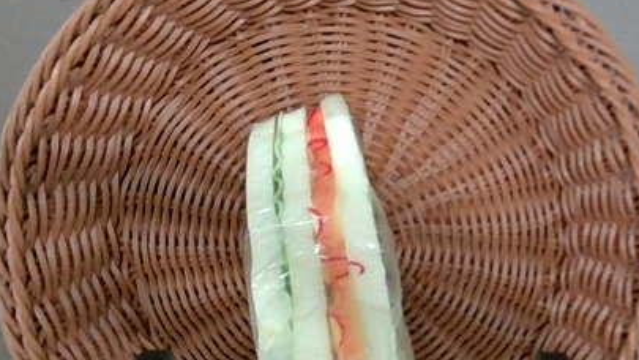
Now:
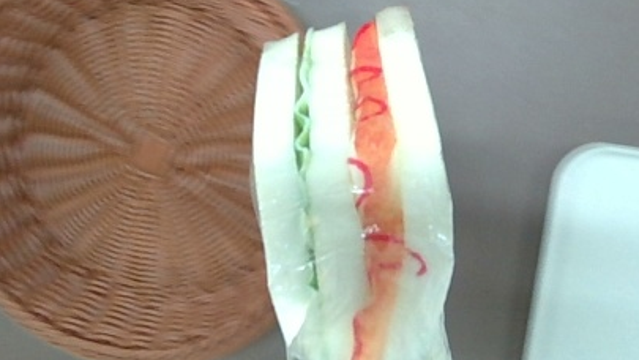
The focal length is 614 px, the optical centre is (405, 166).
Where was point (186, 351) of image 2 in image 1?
out of view
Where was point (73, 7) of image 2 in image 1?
out of view
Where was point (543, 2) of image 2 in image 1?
out of view
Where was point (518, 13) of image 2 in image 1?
out of view
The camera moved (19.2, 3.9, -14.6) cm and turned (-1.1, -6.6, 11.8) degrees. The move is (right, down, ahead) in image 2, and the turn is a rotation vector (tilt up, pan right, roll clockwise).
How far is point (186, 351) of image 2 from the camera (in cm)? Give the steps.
Same point in image 1: out of view, so can't triangulate
Depth by eye ≈ 42.8 cm
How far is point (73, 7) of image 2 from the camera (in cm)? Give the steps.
Same point in image 1: out of view, so can't triangulate
Depth by eye ≈ 42.8 cm
